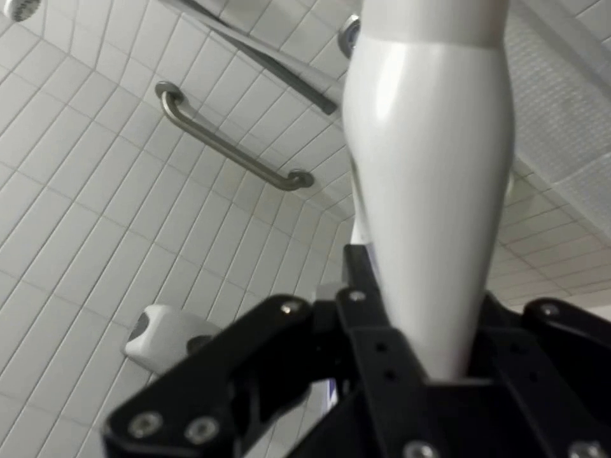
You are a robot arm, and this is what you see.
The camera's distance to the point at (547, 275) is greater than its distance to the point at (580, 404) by 1.426 meters.
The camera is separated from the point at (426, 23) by 0.101 meters.
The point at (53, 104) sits 1.149 meters from the camera.
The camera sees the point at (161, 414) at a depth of 0.084 meters.
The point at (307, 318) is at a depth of 0.118 meters.
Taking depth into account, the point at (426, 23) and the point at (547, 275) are 1.604 meters apart.
